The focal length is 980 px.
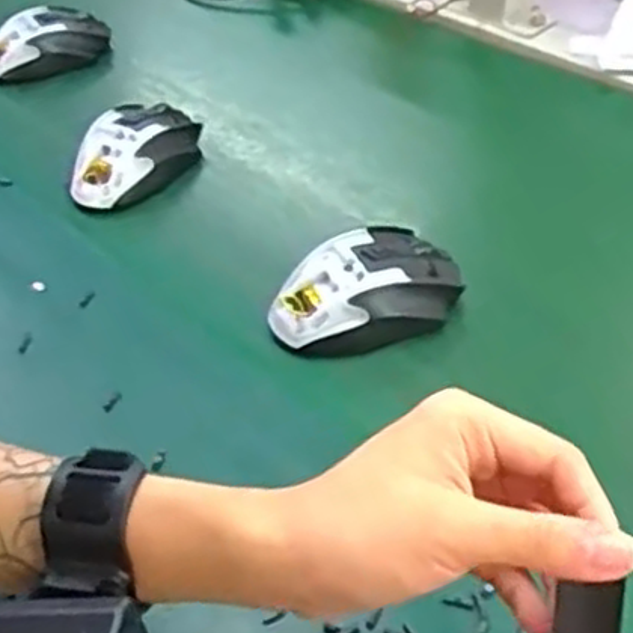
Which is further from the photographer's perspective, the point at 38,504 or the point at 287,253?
the point at 287,253

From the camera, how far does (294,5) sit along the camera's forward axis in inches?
35.37

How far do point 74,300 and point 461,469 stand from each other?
330mm

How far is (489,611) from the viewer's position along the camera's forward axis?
1.469 ft

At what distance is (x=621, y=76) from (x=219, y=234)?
1.120 feet

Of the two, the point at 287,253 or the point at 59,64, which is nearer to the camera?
the point at 287,253

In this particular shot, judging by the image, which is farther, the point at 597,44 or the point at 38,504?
the point at 597,44

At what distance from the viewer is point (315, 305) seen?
1.872 feet

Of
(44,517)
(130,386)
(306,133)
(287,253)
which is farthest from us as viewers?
(306,133)

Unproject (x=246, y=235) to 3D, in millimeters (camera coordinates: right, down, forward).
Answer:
(-47, -54, 653)

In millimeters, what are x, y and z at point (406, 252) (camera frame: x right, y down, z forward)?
(52, -39, 587)

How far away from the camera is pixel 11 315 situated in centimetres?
58.7

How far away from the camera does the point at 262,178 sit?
0.71 metres

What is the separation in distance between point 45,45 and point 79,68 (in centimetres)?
3.5

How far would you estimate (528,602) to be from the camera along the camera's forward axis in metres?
0.36

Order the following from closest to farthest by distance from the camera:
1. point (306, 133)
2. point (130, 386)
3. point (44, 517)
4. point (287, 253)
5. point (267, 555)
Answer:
point (267, 555)
point (44, 517)
point (130, 386)
point (287, 253)
point (306, 133)

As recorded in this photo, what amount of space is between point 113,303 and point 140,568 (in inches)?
10.50

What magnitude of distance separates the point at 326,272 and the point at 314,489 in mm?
251

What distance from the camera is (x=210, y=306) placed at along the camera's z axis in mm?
596

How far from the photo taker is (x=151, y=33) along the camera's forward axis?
2.841ft

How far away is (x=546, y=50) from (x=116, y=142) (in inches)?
14.83

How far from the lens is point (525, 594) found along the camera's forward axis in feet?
1.17

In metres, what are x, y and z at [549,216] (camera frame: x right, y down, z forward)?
(0.178, -0.079, 0.777)
